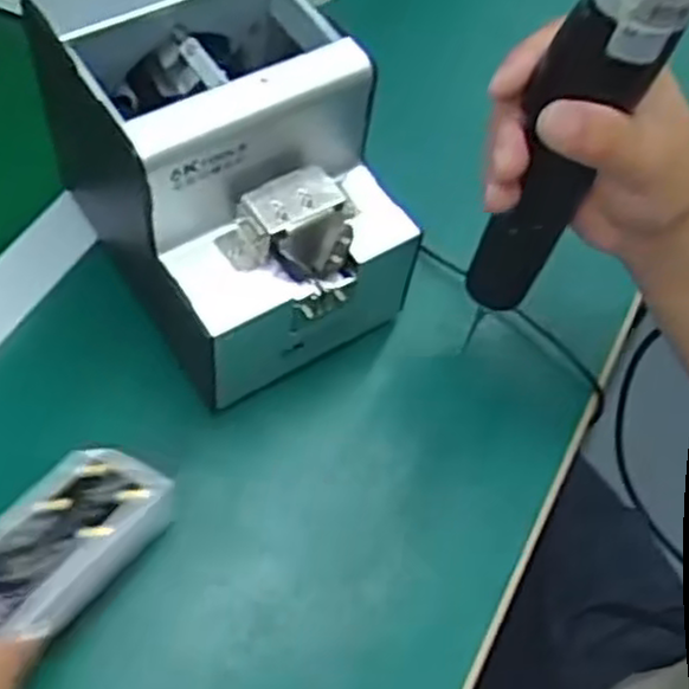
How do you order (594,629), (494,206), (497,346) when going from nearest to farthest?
1. (494,206)
2. (497,346)
3. (594,629)

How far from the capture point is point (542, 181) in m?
0.402

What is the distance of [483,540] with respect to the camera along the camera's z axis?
1.494 feet

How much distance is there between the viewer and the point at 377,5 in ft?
2.254

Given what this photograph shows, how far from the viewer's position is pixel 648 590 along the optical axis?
0.635 metres

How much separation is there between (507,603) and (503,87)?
24.4cm

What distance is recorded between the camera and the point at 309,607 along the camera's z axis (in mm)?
430

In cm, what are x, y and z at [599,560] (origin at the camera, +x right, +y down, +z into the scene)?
(18.4, 15.6, 64.9)

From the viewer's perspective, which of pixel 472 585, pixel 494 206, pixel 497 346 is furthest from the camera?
pixel 497 346

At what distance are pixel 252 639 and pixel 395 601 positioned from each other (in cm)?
7.2

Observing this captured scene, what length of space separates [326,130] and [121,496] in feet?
0.656

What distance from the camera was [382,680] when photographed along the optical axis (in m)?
0.424

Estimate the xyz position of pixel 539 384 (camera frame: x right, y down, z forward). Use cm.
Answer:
(11.2, 2.3, 51.2)

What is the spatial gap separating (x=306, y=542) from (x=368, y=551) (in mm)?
32

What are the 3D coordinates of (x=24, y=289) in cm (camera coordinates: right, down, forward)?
(-18.3, -3.2, 50.5)

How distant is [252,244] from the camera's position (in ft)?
1.386

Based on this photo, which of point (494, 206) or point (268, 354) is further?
point (268, 354)

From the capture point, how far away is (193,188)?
0.402 m

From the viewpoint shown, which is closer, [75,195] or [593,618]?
[75,195]

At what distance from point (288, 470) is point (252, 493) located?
2.2 cm

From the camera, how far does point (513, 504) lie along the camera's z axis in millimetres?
467

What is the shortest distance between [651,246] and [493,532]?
6.42 inches
